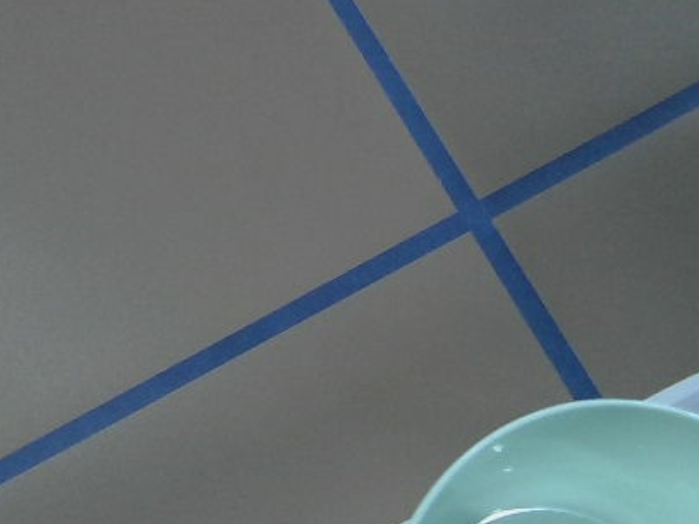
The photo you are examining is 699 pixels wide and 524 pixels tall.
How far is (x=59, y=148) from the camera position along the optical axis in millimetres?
368

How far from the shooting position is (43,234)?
359mm

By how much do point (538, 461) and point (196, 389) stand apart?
0.546 ft

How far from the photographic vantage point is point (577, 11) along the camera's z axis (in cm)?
35.6

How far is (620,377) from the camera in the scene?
12.45 inches

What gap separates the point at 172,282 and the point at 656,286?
20.1 centimetres

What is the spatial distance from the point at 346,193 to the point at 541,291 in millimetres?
92

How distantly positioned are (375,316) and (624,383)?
101 millimetres

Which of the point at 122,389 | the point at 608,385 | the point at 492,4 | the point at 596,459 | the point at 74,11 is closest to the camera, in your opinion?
the point at 596,459

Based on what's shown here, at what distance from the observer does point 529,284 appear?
32.9 cm

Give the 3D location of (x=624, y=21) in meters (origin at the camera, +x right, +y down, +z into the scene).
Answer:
(0.119, -0.105, 0.352)

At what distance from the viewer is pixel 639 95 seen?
343 millimetres

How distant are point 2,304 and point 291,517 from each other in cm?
16.0

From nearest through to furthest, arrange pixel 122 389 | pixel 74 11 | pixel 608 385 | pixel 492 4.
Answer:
pixel 608 385, pixel 122 389, pixel 492 4, pixel 74 11

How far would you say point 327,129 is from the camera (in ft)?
1.166

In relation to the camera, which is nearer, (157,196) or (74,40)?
(157,196)

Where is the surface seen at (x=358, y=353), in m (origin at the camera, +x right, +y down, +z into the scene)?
(0.003, 0.038, 0.330)

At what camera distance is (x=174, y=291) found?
0.345 m

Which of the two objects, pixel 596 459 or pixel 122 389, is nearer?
pixel 596 459

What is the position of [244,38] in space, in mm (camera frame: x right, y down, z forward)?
(-49, -104, 371)

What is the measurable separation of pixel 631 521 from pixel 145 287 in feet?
0.713

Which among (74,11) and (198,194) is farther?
(74,11)

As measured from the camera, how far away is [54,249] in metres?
0.356
